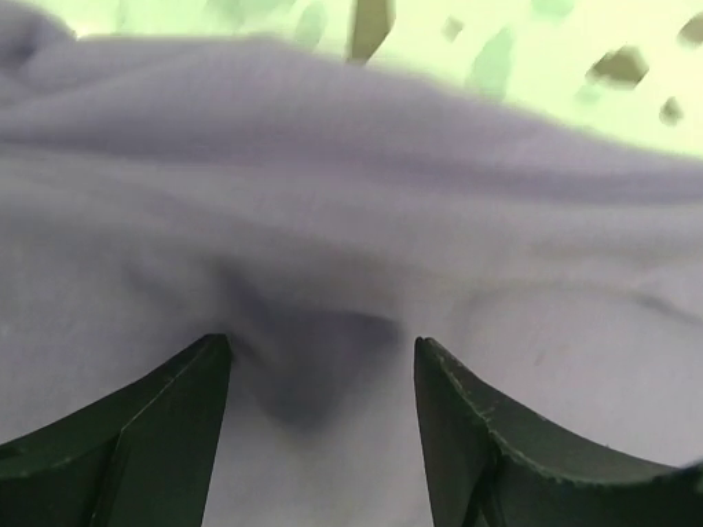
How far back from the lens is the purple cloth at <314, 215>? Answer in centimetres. 15 cm
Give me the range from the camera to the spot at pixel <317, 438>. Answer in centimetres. 16 cm
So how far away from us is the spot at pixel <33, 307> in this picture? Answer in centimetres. 14 cm
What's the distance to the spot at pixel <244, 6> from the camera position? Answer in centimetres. 13 cm
